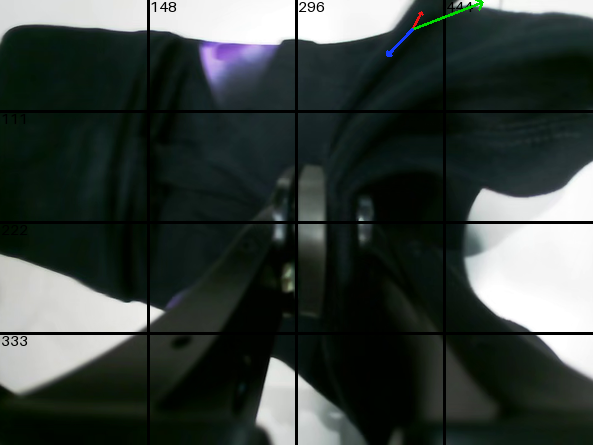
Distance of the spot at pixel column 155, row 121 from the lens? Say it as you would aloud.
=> Twenty-six centimetres
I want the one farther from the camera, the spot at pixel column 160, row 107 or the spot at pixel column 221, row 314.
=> The spot at pixel column 160, row 107
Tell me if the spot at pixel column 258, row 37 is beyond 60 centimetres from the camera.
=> No
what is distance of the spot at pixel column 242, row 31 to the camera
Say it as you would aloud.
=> Twenty-six centimetres
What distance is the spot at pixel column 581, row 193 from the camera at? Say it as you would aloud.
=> Seventeen centimetres
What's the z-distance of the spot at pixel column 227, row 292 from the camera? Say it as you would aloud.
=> Seven centimetres
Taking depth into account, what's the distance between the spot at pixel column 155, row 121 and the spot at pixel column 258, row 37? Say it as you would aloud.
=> Ten centimetres
